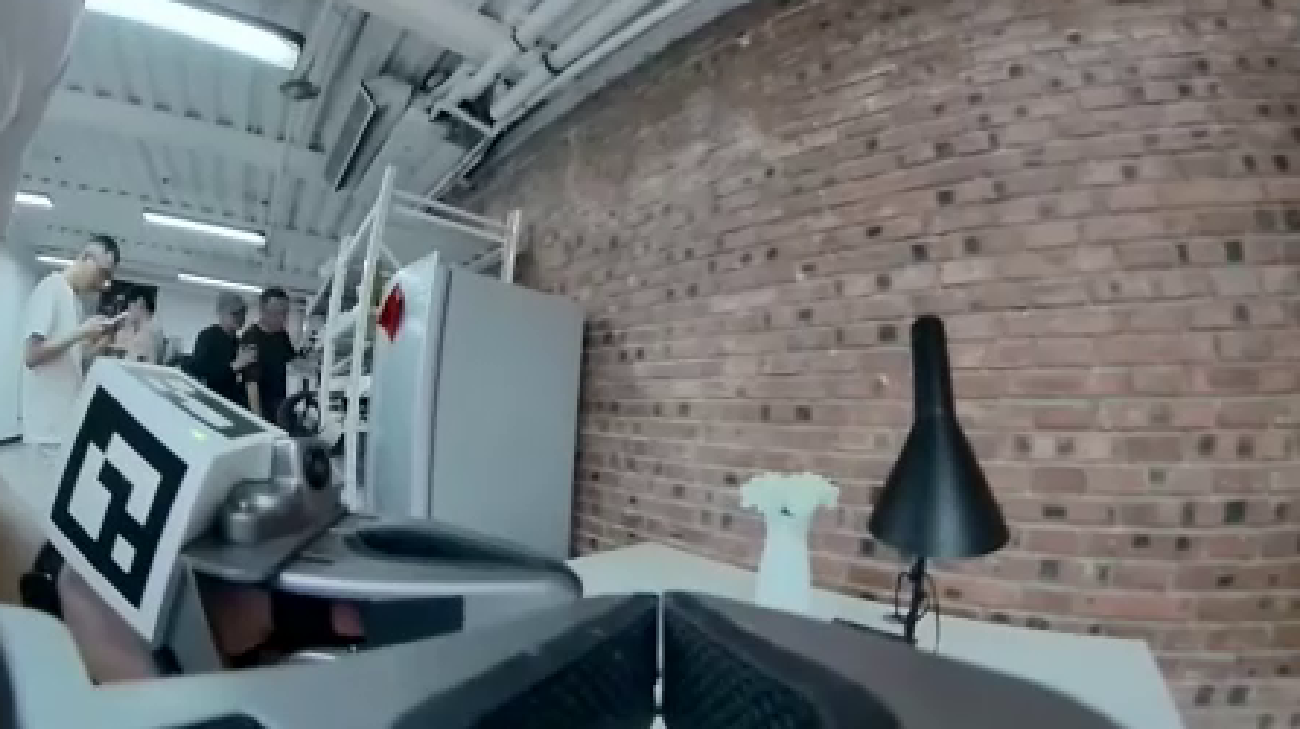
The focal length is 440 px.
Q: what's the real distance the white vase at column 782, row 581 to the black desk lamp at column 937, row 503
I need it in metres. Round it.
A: 0.35 m
